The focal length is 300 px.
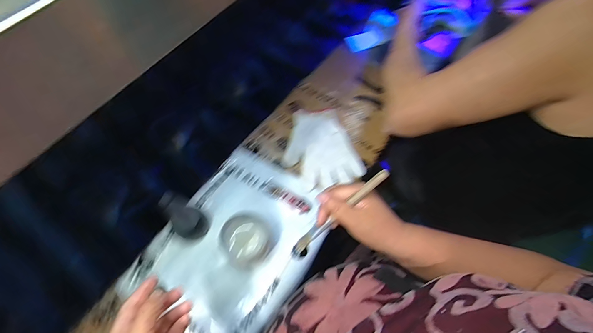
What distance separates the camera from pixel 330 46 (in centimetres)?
88.9

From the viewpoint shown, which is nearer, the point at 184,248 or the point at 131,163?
the point at 184,248

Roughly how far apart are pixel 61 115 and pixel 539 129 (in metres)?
0.85

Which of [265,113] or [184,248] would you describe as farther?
[265,113]

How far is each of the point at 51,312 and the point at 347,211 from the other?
0.58 metres

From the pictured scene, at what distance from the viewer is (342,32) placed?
87.9 centimetres

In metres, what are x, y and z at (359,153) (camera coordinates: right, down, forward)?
(0.133, -0.027, 0.629)

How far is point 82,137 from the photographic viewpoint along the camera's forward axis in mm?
609

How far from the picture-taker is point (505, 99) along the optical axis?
597 millimetres

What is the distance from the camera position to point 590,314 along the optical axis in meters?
0.21

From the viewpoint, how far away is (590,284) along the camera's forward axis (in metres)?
0.28

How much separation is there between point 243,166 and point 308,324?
1.106ft

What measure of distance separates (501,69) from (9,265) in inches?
37.89

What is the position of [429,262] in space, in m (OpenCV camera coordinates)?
(0.163, 0.118, 0.366)

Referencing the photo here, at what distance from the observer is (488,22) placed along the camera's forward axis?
28.28 inches

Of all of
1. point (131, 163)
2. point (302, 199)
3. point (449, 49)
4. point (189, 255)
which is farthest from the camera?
point (449, 49)

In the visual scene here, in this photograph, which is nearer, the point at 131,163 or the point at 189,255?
the point at 189,255

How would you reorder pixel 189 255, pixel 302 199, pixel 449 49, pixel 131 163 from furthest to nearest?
pixel 449 49 > pixel 131 163 > pixel 302 199 > pixel 189 255

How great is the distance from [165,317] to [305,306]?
0.553 feet

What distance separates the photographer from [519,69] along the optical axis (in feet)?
1.57

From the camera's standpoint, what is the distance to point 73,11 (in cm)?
54.2

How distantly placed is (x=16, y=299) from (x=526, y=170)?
0.99 m

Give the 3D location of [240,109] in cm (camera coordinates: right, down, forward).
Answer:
(-13.8, -14.0, 73.5)
